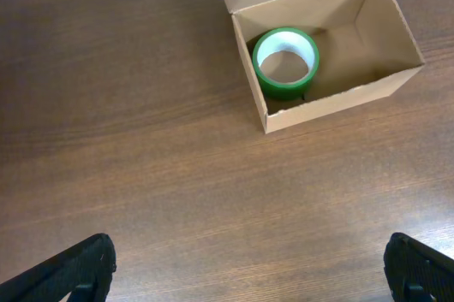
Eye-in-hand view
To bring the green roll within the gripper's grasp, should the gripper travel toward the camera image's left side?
no
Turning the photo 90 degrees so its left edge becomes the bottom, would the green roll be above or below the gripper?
above
